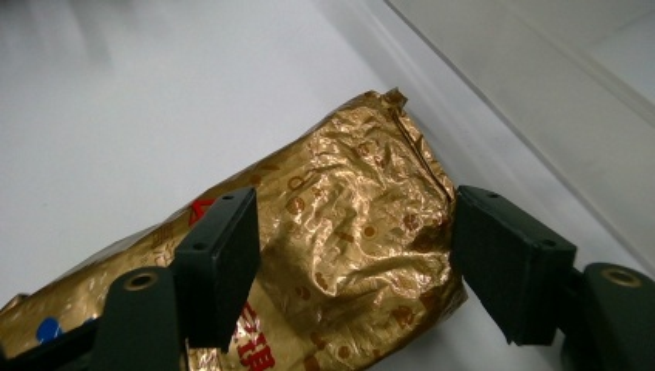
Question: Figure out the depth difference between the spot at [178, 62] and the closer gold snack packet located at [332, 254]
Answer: 3.8 in

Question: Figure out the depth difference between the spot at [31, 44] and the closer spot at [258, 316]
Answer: 5.3 in

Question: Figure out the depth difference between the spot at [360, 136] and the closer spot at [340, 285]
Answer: 0.8 in

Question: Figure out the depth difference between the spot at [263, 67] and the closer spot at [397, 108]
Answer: 2.4 in

